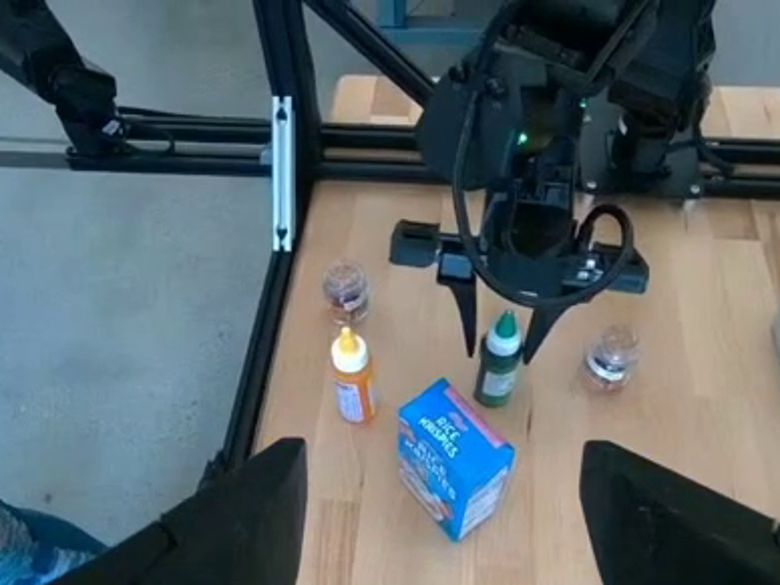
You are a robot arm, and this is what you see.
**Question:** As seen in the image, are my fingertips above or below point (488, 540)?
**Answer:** above

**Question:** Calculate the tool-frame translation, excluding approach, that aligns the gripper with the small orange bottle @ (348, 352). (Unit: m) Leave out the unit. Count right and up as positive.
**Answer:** (-0.042, -0.116)

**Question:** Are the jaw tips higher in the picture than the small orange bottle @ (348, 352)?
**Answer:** no

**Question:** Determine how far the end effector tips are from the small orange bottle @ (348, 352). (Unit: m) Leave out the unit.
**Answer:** 0.391

